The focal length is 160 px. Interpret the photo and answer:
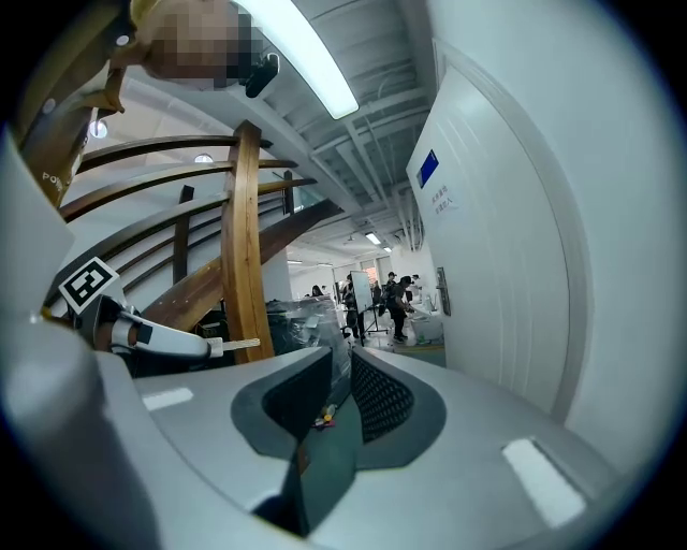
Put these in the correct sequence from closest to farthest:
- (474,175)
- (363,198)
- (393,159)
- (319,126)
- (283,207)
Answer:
(474,175) → (319,126) → (393,159) → (363,198) → (283,207)

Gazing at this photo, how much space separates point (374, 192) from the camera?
2077mm

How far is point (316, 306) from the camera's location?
4.556ft

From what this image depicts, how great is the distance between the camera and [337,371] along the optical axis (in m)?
1.347

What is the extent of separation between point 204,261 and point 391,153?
2520mm

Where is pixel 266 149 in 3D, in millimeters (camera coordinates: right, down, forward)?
(-656, -1025, 1106)

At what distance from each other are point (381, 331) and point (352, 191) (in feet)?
11.344

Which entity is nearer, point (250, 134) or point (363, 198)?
point (250, 134)

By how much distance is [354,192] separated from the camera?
2465 millimetres

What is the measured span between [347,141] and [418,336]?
141.23 inches

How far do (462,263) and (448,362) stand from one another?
2.576 ft

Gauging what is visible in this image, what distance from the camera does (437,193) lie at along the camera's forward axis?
2.868 feet

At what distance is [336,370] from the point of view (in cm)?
133.7

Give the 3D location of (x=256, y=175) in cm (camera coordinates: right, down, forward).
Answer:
(-54.4, -58.8, 84.2)

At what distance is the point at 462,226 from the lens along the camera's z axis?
72.8cm

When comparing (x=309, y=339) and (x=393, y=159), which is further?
(x=393, y=159)

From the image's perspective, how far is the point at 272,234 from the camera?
42.72 inches
